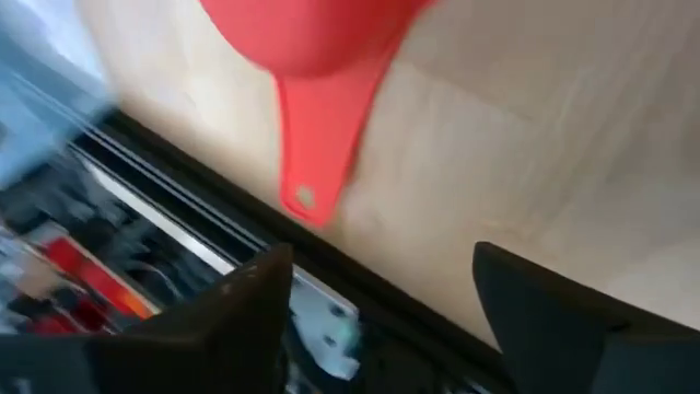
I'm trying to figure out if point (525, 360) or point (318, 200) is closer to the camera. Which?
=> Looks like point (525, 360).
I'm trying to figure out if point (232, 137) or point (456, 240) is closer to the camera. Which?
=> Looks like point (456, 240).
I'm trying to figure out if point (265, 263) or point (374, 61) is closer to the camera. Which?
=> Looks like point (265, 263).
